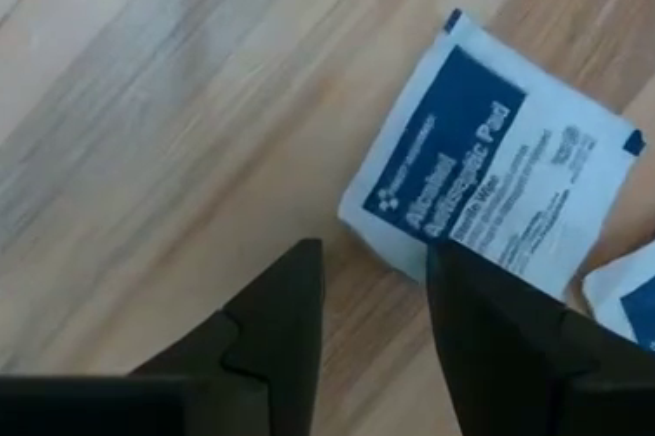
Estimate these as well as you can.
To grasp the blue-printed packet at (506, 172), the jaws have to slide right.
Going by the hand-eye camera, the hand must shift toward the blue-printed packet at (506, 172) up.
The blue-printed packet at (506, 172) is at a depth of 113 mm.
